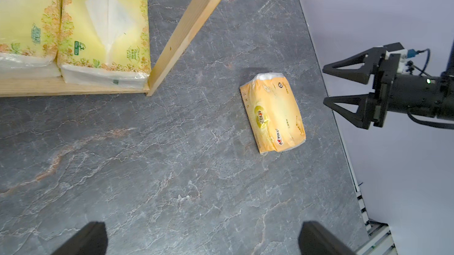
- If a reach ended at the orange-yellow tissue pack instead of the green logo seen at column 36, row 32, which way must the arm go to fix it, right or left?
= left
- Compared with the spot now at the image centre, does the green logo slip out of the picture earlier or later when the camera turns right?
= earlier
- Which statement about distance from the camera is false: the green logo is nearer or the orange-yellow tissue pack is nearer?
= the orange-yellow tissue pack is nearer
